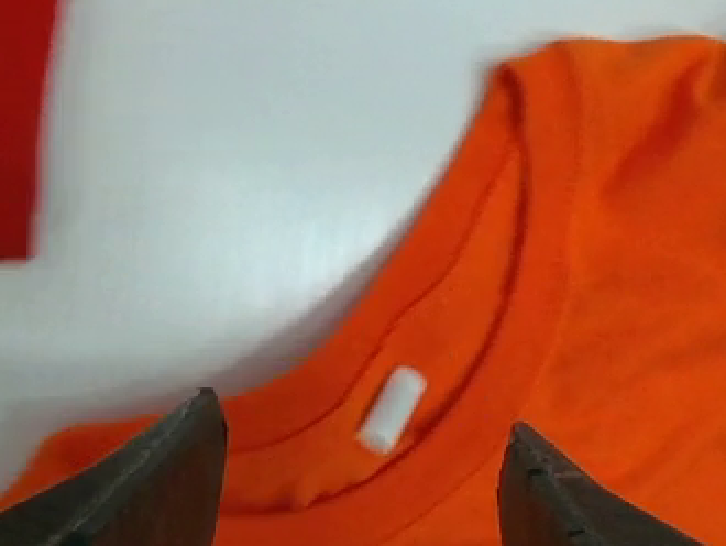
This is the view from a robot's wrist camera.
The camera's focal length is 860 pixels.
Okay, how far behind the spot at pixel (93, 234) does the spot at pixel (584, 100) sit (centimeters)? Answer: About 5.9 centimeters.
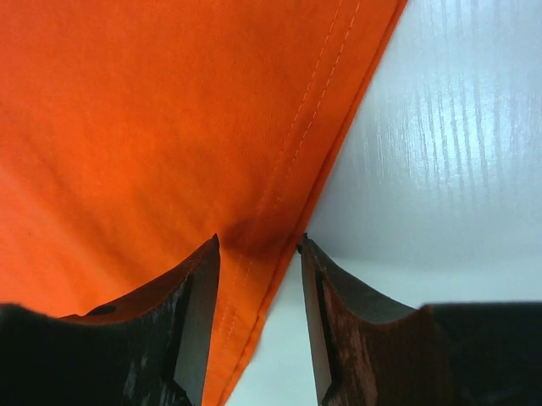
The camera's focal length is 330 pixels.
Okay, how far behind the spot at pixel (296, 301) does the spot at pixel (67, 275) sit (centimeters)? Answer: About 3.9 centimeters.
